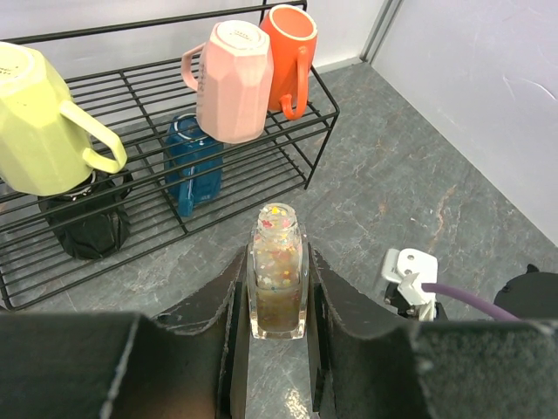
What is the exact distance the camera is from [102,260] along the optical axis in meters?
0.435

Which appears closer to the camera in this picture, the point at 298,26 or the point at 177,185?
the point at 298,26

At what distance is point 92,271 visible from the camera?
0.426m

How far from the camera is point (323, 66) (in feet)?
2.564

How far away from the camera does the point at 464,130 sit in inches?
29.04

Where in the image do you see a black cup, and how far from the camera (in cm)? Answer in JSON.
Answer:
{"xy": [85, 222], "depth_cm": 37.4}

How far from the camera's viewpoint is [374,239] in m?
0.551

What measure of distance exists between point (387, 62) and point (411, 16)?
11.3 cm

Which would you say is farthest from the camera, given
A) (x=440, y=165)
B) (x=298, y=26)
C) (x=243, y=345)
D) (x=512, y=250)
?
(x=440, y=165)

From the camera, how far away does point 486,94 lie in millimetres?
677

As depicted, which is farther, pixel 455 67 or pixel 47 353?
pixel 455 67

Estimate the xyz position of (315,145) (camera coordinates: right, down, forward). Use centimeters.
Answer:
(5.8, -12.1, 63.5)

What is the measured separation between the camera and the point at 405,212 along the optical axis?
1.960 ft

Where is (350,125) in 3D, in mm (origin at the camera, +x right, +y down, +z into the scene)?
(135, -172, 688)

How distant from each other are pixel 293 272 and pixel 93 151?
291mm

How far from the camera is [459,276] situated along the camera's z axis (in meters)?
0.551

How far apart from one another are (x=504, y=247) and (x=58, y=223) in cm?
67.6

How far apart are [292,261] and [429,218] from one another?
54.6cm
